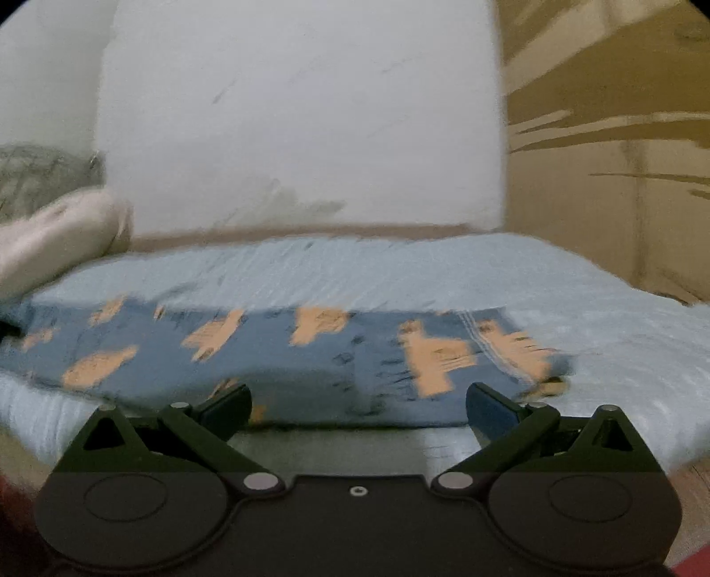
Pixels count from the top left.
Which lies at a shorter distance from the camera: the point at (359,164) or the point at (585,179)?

the point at (585,179)

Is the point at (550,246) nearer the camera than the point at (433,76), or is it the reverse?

the point at (550,246)

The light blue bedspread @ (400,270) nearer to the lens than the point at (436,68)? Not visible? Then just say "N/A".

yes

